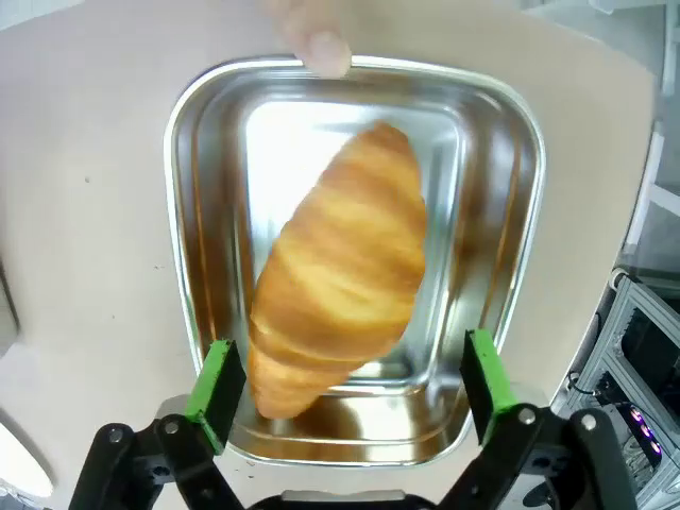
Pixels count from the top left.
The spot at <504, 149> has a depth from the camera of 15.3 cm.
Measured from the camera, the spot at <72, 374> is 23.9 cm away.
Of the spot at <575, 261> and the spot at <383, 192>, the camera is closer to the spot at <383, 192>.
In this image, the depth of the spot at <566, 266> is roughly 19.0 cm.
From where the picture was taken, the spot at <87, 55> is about 15.8 cm away.
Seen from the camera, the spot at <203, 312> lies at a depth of 16.9 cm.
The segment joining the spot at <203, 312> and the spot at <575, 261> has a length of 19.7 cm.
